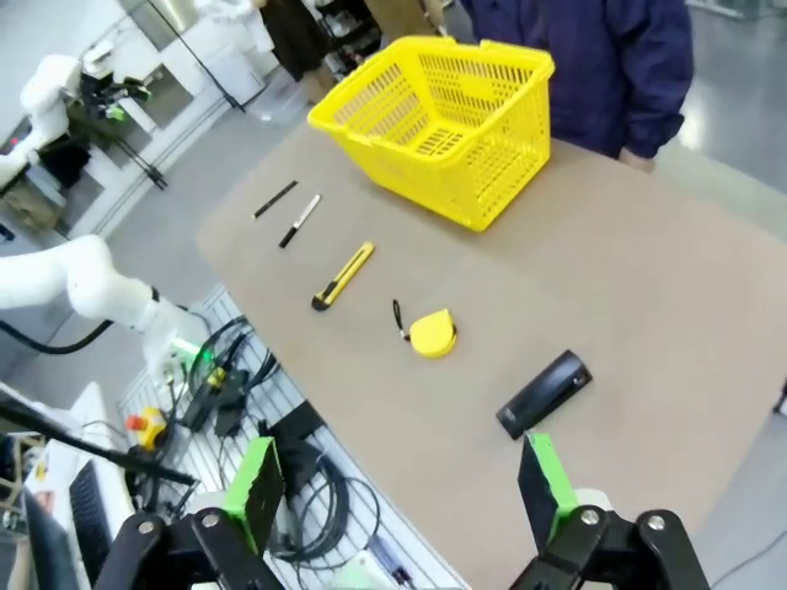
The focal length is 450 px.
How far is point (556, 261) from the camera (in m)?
0.59
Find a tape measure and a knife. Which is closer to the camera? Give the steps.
Tape measure: pixel (431, 333), depth ≈ 58.7 cm
Knife: pixel (342, 277), depth ≈ 73.4 cm
Comparison: 58.7 < 73.4
Closer to the camera: tape measure
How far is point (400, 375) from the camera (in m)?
0.60
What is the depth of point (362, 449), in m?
0.57
